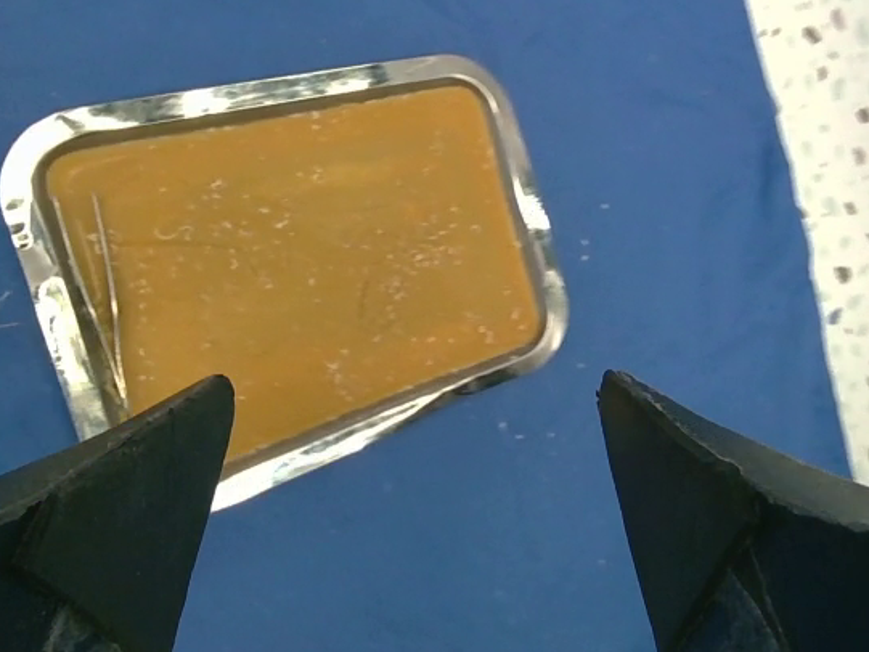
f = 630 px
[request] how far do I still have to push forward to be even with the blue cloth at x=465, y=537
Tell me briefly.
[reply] Estimated 1.7 inches.
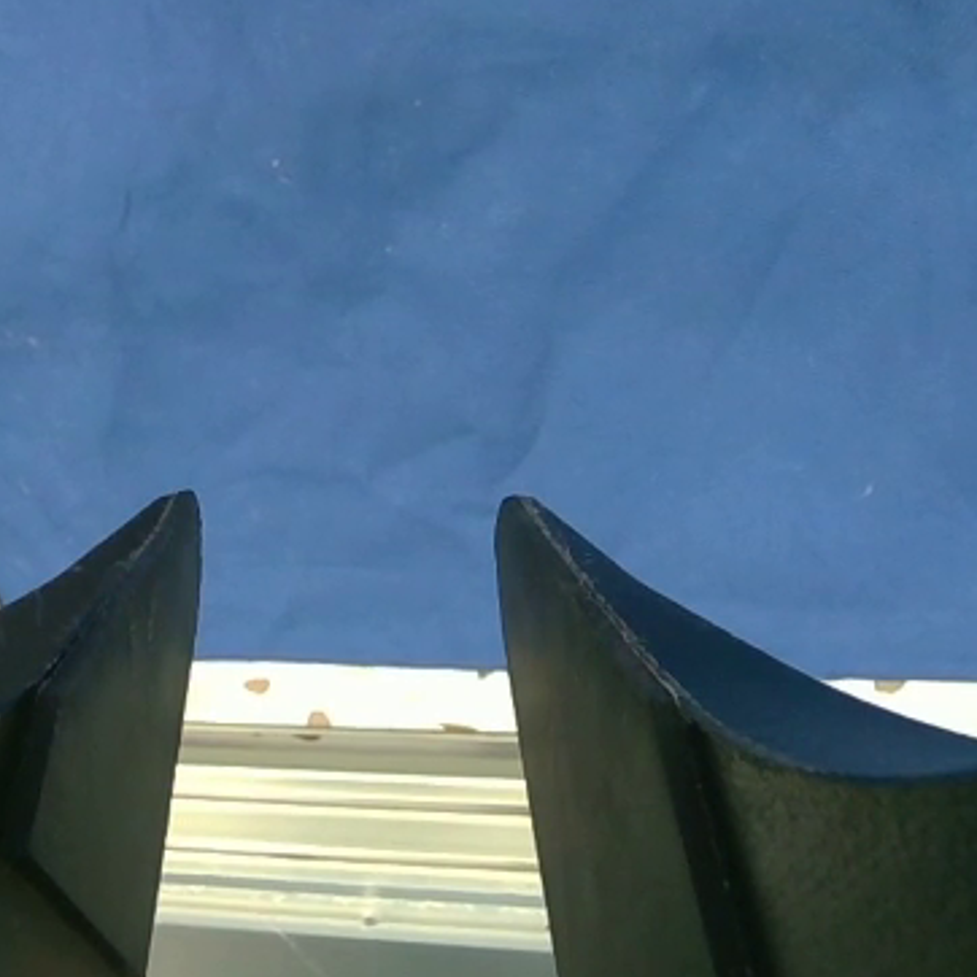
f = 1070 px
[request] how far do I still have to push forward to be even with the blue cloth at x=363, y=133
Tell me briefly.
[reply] Estimated 5.0 inches.
